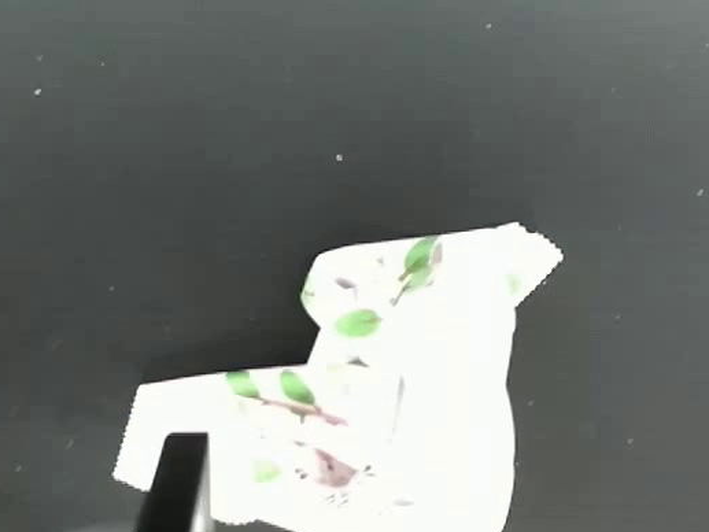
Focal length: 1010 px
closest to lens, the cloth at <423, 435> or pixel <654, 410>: The cloth at <423, 435>.
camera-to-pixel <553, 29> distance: 39.6 cm.
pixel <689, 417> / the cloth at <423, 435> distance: 16.6 cm.
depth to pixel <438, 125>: 40.7 cm.
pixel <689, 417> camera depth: 45.4 cm.
